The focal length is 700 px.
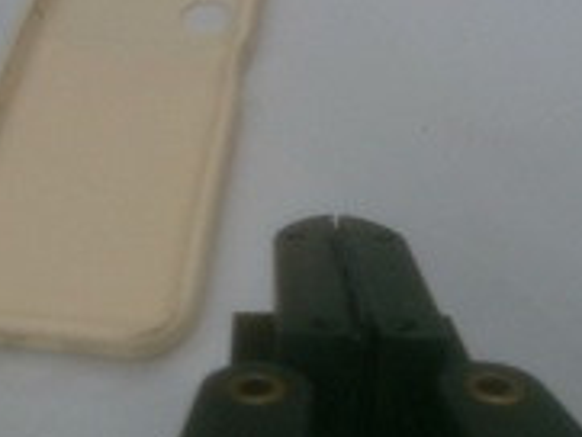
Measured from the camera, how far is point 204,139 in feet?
0.722

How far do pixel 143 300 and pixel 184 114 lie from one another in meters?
0.066

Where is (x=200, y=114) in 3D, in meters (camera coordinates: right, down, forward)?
(-0.029, -0.034, 0.225)

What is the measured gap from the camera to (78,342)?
0.184 meters

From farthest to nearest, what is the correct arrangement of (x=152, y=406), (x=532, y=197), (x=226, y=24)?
1. (x=226, y=24)
2. (x=532, y=197)
3. (x=152, y=406)

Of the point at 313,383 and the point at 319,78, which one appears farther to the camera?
the point at 319,78

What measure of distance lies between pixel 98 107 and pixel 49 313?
0.073 meters

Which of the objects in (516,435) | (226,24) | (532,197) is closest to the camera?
(516,435)

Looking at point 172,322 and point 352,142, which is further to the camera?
point 352,142

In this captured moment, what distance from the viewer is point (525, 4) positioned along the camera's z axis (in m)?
0.243

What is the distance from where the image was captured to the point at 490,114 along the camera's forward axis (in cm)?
22.0

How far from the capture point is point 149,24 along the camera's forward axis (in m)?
0.248

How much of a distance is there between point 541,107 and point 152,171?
12.2 centimetres

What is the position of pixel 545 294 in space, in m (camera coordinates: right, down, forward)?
(0.067, 0.020, 0.188)

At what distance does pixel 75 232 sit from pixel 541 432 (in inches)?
6.48

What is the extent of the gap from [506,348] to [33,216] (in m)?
0.140

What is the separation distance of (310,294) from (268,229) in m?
0.117

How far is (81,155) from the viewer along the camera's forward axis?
0.219 meters

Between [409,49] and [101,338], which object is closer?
[101,338]

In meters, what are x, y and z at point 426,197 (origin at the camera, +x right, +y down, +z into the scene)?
(0.039, -0.006, 0.205)

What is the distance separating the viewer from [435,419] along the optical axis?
0.073 metres

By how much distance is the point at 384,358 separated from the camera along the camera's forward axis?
3.05 inches

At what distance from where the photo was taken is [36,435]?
17.5 cm
